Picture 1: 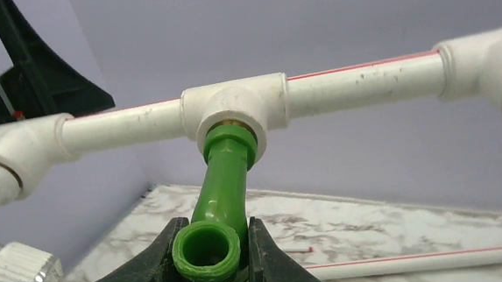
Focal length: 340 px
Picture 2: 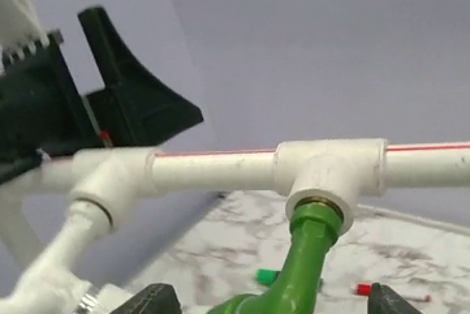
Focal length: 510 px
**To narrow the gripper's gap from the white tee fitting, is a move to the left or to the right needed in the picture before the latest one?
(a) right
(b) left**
b

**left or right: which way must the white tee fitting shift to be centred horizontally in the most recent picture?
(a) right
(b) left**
b

